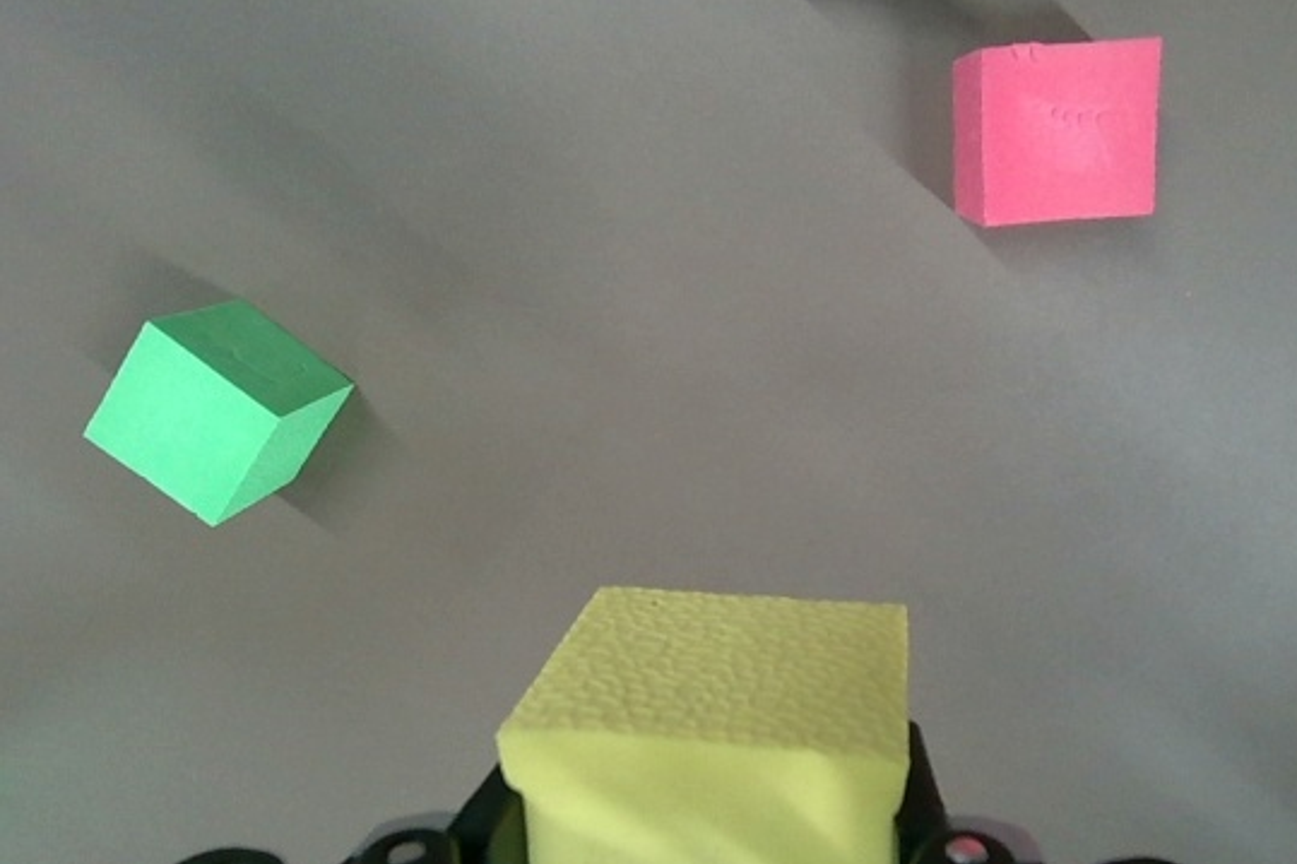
Input: If a spotlight sweeping sideways lit the yellow block at [703, 752] first and then the pink block at [1055, 123], which way was it moving, right or left?
Output: right
Input: In a vertically flipped version of this photo, is the green block at [217, 407] on the left or right?
Output: left
Input: Would it be a mistake to say the yellow block at [703, 752] is farther from the camera than the green block at [217, 407]?
Output: yes
Input: Which way in the image should the yellow block at [703, 752] be dragged so it ends up nearer the pink block at [1055, 123], right or left?
Output: right
Input: In pixel coordinates where y counts downward from the top row, which of the yellow block at [703, 752] or the pink block at [1055, 123] has the larger y value?
Output: the yellow block
Input: To bring the camera into contact with one of the yellow block at [703, 752] or the pink block at [1055, 123], which needs more travel?
Output: the pink block
